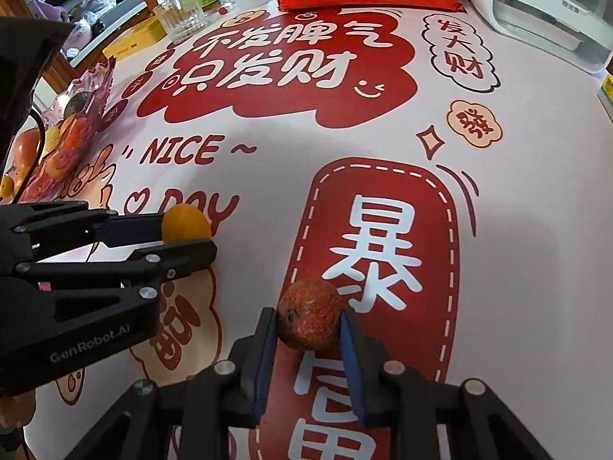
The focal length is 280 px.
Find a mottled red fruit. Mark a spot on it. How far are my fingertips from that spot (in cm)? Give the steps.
Where the fingertips would meet: pixel (309, 319), depth ≈ 12.9 cm
Mottled red fruit: pixel (310, 306), depth ≈ 11.0 cm
Ahead = object depth − fingertip depth = 11.0 − 12.9 = -1.9 cm
Right of the fingertips ≈ 0.0 cm
Down from the fingertips ≈ -1.1 cm
Total distance = √(ahead² + right² + down²) = √((-1.9)² + 0.0² + (-1.1)²) = 2.2 cm
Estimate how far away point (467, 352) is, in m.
0.119
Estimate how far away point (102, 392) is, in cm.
13.9
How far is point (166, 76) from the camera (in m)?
0.291
